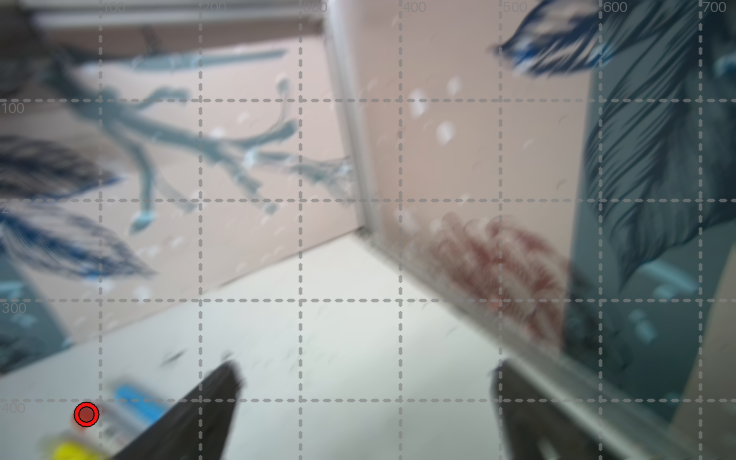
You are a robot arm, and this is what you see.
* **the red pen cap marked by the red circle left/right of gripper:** left
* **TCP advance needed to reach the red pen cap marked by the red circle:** 3.9 inches
